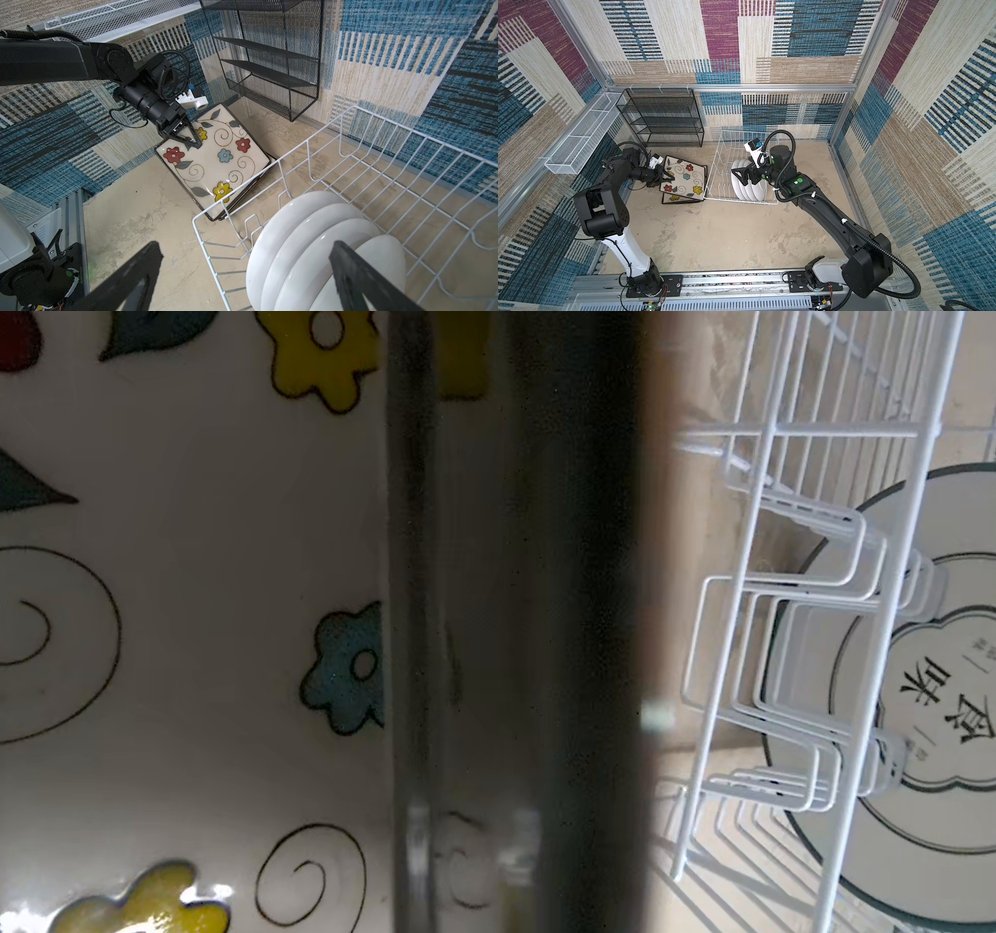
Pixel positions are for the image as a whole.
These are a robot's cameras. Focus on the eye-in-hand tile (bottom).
| depth of pixel 813,676 | 15.8in. |
| 3D distance between pixel 132,832 and pixel 813,676 | 14.3in. |
| more distant: pixel 356,766 or pixel 977,819 | Pixel 977,819. |
| pixel 34,582 depth estimate | 5.0in. |
